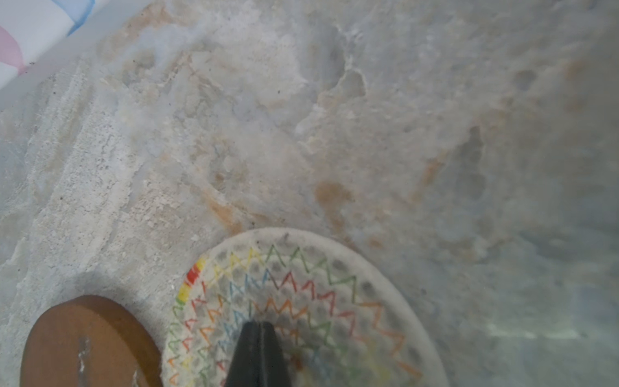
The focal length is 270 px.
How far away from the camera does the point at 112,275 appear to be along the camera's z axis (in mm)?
130

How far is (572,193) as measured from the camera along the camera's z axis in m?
0.085

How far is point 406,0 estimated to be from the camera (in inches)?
3.66

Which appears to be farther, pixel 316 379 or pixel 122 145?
pixel 122 145

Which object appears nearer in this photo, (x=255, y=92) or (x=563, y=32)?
(x=563, y=32)

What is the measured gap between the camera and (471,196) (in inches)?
3.55

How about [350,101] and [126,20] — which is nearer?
[350,101]

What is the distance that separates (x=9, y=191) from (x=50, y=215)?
0.051 meters

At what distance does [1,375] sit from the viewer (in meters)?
0.163

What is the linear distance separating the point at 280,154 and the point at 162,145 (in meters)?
0.060

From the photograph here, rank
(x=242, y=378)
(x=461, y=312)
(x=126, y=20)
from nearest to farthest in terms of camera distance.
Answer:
(x=242, y=378) → (x=461, y=312) → (x=126, y=20)

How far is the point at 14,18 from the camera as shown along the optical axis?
0.427ft

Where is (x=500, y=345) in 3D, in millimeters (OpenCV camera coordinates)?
(52, 39, 89)

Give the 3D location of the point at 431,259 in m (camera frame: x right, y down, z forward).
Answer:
(0.036, 0.019, 0.093)

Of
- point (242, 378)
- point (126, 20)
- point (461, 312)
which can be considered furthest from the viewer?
point (126, 20)

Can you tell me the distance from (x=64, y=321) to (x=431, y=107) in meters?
0.190

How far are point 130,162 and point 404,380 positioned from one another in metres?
0.141

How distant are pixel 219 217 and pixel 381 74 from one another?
79 millimetres

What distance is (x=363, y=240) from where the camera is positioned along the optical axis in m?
0.097

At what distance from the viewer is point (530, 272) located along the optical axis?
87mm

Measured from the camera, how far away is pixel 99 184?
132mm

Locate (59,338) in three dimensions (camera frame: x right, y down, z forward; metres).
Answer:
(-0.134, 0.073, 0.128)

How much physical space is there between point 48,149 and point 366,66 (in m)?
0.187
